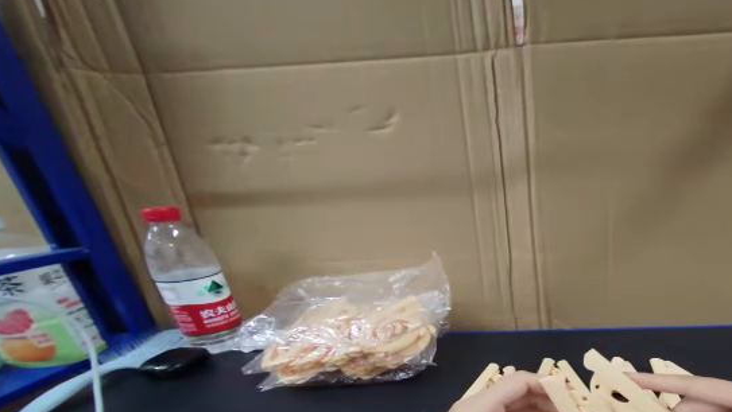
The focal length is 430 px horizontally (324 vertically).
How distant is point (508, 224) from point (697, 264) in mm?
241

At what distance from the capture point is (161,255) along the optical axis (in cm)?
57.5

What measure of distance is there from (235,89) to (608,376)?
56.6 centimetres

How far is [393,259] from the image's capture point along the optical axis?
56.7cm

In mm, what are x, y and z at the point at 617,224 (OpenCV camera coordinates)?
(280, 18, 443)

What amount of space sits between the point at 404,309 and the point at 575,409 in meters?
0.30

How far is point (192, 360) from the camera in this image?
547mm

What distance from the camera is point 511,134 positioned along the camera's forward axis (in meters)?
0.49

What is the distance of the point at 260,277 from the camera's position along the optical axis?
2.104ft

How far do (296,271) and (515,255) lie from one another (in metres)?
0.29

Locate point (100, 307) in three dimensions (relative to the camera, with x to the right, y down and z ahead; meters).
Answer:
(-0.308, 0.176, 0.646)

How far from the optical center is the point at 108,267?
2.105 feet

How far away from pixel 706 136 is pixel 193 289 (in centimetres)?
60.7

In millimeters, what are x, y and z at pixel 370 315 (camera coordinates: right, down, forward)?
(1, 169, 515)

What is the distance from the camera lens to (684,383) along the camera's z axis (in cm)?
17.7

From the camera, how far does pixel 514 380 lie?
0.22 m

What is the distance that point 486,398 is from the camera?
215mm

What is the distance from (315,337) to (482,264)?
22.3 cm
